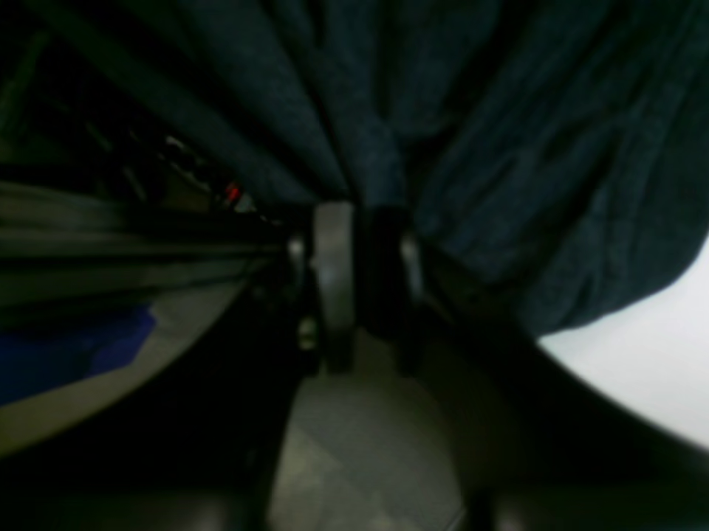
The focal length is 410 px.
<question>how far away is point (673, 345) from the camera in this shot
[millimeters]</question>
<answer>103 millimeters.</answer>
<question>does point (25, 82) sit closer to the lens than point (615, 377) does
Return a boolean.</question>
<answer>False</answer>
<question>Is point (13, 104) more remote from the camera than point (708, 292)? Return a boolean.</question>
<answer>True</answer>
